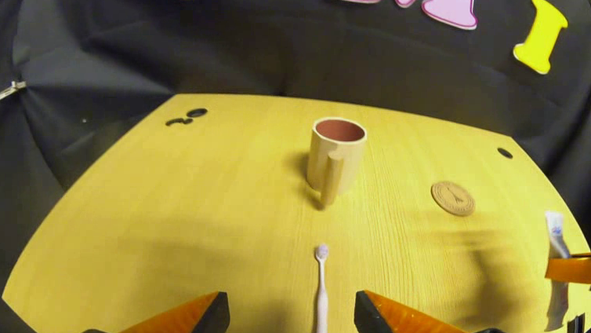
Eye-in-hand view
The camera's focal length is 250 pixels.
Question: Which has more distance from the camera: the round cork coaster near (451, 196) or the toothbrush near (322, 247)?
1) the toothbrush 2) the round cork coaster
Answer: 2

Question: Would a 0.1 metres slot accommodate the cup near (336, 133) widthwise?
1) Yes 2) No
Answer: 1

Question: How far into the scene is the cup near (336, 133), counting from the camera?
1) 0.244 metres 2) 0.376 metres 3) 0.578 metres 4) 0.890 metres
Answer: 2

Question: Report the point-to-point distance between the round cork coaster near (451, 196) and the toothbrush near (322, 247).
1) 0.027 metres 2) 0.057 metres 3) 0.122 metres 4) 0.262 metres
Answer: 4

